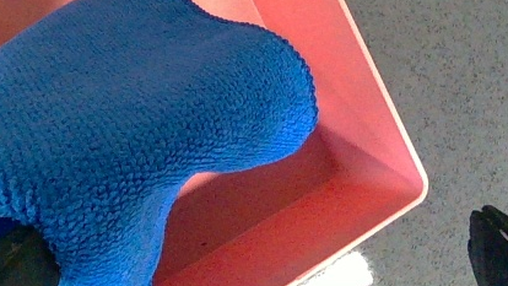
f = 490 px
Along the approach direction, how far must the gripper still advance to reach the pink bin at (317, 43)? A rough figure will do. Looks like 23 cm.
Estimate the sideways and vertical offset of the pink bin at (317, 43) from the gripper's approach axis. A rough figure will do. Go 6 cm to the right and 6 cm down.
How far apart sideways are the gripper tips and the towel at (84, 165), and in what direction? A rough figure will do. My estimate is 3 cm to the left.
